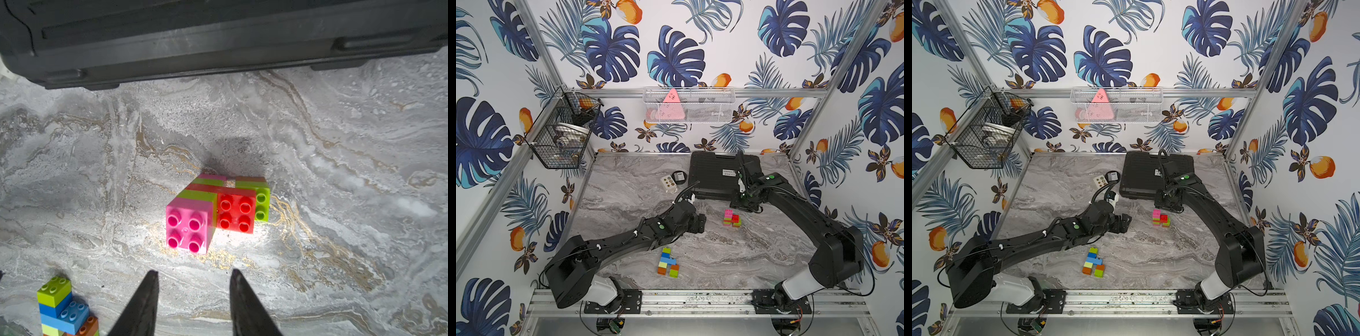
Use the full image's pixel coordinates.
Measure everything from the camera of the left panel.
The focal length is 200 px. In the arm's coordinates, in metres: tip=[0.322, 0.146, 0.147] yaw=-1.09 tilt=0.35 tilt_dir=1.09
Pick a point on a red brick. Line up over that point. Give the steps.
Red brick: at (235, 211)
Spot straight below the gripper: (209, 237)
Error right in the picture ≈ 0.017 m
Error up in the picture ≈ 0.005 m
Picture right, in the arm's axes = (cos(yaw), sin(yaw)) = (cos(-1.09), sin(-1.09)) = (0.462, -0.887)
Picture up, in the arm's axes = (-sin(yaw), cos(yaw)) = (0.887, 0.462)
Move = error right × picture right + error up × picture up = 0.017 × (0.462, -0.887) + 0.005 × (0.887, 0.462) = (0.012, -0.013) m
Target = tip + move = (0.322, 0.146) + (0.012, -0.013) = (0.334, 0.133) m
Distance to move = √(0.012² + (-0.013)²) = 0.018 m
Lined up before moving (within 0.02 m)? 0.018 < 0.02, so yes
